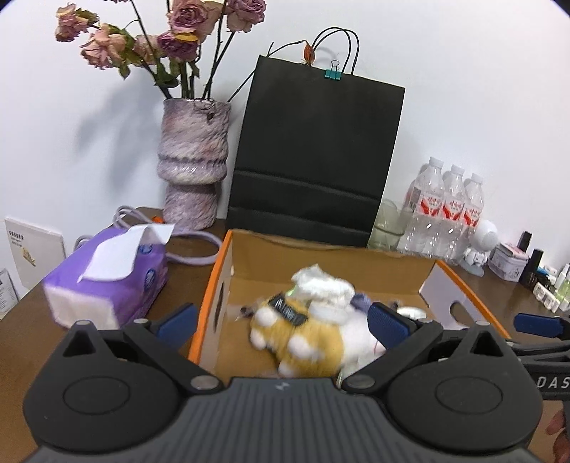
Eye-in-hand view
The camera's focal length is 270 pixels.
- What depth does the camera see the spot at pixel (x=167, y=199) at in mm?
- 462 mm.
- Which is closer to where the photo was taken from, the spot at pixel (x=220, y=67) or the spot at pixel (x=220, y=296)?
- The spot at pixel (x=220, y=296).
- how far away is the spot at pixel (x=355, y=46) from the camera in this shot
(Unit: mm)
- 412 mm.
- Between the spot at pixel (x=283, y=90) and the spot at pixel (x=355, y=46), what's the distance in mm?
- 208 mm.
- Which is closer to where the photo was taken from, the spot at pixel (x=93, y=238) or the spot at pixel (x=169, y=276)?
- The spot at pixel (x=93, y=238).
- camera to the spot at pixel (x=283, y=90) distance pls
(Unit: mm)
- 373 mm.
- If you stretched a string from the spot at pixel (x=93, y=238) straight to the spot at pixel (x=220, y=296), how long would it be in mm?
- 170 mm.
